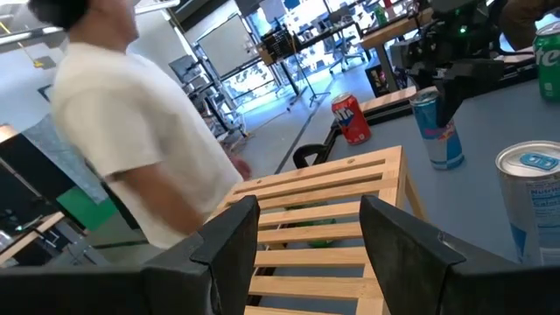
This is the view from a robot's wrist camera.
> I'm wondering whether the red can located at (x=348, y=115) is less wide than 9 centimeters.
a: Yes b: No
a
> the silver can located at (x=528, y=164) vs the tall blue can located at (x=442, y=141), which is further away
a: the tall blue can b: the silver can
a
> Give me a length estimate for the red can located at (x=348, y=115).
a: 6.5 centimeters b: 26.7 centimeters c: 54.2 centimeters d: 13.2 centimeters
d
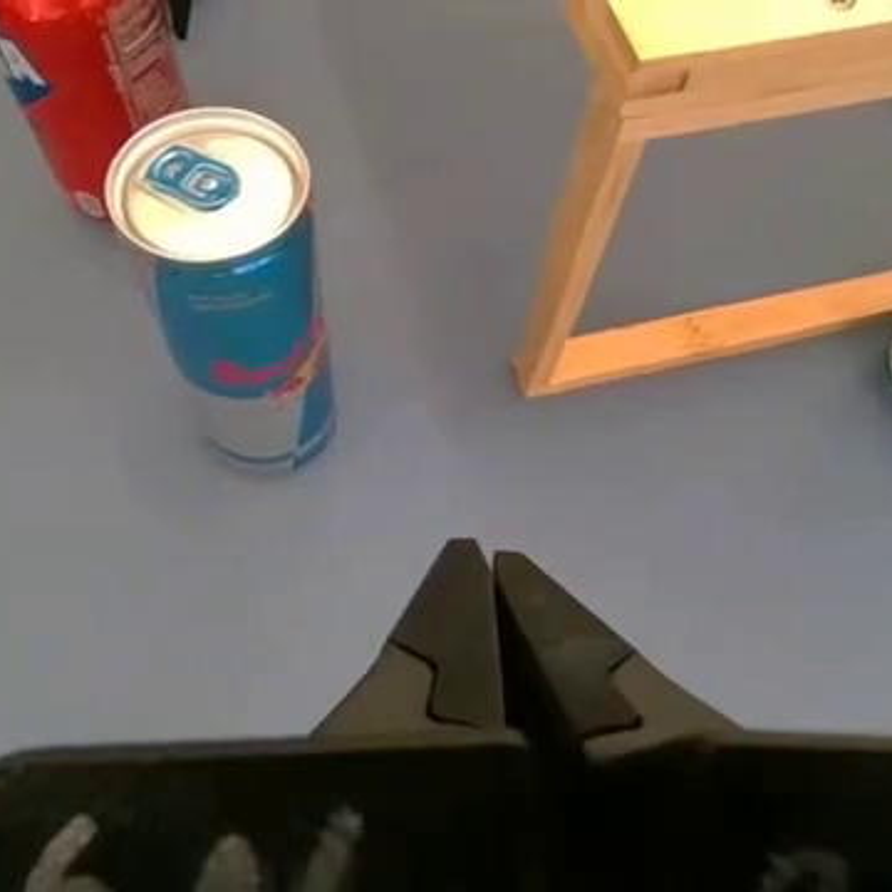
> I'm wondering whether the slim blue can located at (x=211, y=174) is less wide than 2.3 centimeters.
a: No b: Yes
a
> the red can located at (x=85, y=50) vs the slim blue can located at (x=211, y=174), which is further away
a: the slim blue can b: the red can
b
